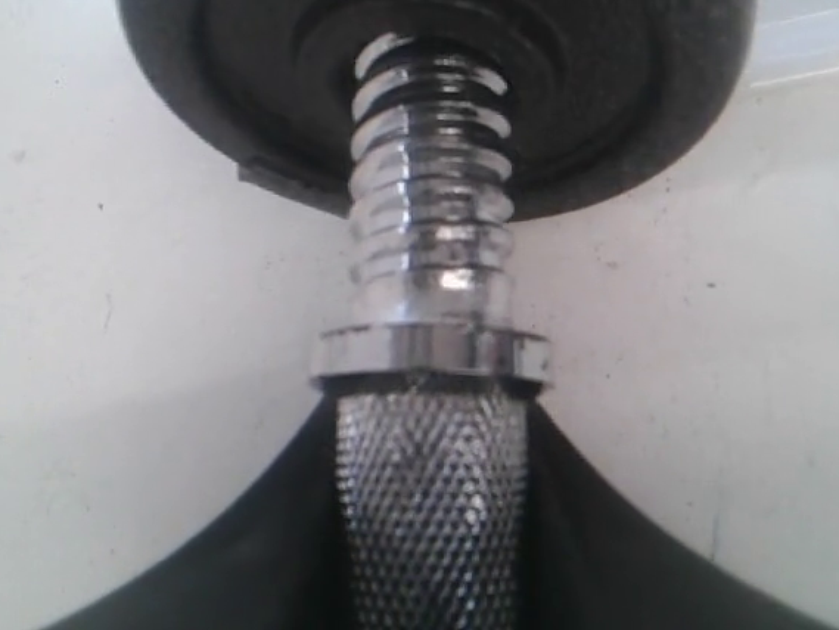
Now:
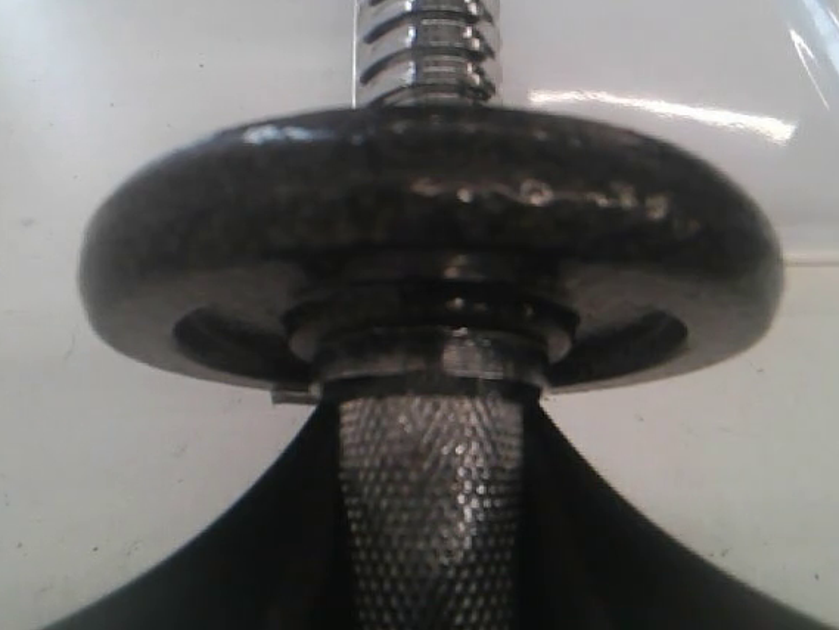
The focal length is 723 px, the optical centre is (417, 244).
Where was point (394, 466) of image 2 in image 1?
moved
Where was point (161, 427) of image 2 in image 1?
[220, 383]
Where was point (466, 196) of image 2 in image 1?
moved
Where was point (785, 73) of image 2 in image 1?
out of view
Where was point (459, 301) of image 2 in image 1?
moved
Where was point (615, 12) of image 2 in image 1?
out of view
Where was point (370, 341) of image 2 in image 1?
moved
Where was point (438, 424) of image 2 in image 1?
moved
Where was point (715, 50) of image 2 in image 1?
out of view
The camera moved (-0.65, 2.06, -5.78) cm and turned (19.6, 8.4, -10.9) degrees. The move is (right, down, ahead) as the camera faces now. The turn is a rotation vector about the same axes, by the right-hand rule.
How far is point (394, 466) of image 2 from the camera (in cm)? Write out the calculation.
Match in image 1: it moved, so can't triangulate
Depth by eye ~ 7.9 cm
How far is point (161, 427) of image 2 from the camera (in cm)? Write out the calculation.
Match in image 1: (220, 383)
Lens distortion: small
Without the rotation = (220, 383) rotated by (-19.6, -8.4, 10.9) degrees = (10, 624)
Disparity in y = 624 - 427 = 197 px
Pixels from centre = 624 - 244 = 380 px
Depth = (focal length * move down - pixels from centre * move ahead) / disparity = (723 * 2.06 - 380 * (-5.78)) / 197 = (1489.38 - (-2196.4)) / 197 = 3685.78 / 197 = 18.7 cm
